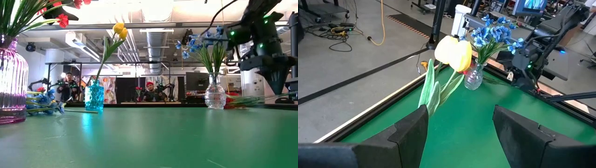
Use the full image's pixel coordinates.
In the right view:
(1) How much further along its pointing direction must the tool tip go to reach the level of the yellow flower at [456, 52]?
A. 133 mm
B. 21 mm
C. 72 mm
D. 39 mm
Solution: A.
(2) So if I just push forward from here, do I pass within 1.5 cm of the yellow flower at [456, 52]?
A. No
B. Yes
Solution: A.
